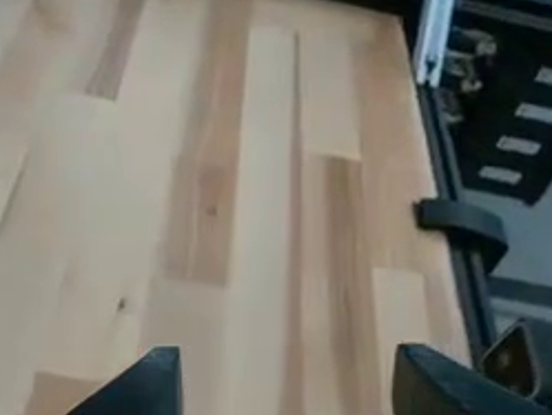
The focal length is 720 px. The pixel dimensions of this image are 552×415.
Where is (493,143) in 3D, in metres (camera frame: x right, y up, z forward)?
(0.229, 0.067, 0.783)

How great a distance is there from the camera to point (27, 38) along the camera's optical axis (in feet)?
1.752

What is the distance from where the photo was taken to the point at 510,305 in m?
1.676

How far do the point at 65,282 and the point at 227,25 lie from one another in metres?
0.311

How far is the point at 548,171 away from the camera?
2.625ft

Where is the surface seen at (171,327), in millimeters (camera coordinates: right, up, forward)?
(-56, -64, 377)

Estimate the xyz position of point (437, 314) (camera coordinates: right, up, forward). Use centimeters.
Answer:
(9.6, -6.4, 43.2)

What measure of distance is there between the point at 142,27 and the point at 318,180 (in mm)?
205

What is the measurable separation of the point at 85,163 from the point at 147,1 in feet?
0.710

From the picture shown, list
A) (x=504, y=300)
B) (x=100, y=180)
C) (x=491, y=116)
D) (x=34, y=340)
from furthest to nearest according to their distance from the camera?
(x=504, y=300)
(x=491, y=116)
(x=100, y=180)
(x=34, y=340)

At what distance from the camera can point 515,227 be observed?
188.2 centimetres

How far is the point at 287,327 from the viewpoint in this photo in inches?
15.61

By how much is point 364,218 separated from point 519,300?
4.382ft

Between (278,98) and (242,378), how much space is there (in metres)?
0.254

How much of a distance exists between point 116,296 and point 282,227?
4.69 inches

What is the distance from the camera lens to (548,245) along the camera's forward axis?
186.2 centimetres

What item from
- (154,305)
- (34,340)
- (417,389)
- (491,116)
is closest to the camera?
(417,389)

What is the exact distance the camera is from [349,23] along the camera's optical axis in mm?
667

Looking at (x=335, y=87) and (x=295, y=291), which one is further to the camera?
(x=335, y=87)

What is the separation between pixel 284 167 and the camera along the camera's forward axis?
496 millimetres

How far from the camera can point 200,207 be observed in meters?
0.448

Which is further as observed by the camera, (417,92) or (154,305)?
(417,92)

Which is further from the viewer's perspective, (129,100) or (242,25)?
(242,25)
